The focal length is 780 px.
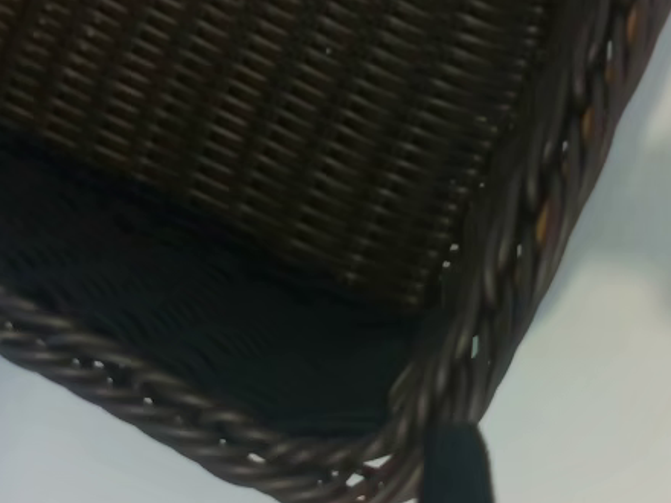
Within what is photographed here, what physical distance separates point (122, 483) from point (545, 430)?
0.527 ft

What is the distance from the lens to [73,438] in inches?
12.47

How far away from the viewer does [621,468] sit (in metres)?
0.270

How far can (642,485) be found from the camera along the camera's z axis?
268 millimetres

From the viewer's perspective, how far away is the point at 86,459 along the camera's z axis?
0.313 m

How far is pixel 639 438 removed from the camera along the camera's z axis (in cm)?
27.0

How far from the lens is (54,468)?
31.5cm

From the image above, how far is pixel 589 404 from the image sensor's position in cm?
27.6

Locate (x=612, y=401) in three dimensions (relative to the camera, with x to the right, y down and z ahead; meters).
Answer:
(0.095, 0.052, 0.274)

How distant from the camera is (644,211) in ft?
0.934

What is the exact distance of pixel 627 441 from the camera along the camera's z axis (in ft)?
0.890

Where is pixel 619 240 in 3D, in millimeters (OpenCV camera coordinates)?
(103, -4, 284)

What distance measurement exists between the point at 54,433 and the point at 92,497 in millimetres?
31

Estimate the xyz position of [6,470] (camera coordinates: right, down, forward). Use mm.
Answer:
(-131, 87, 319)
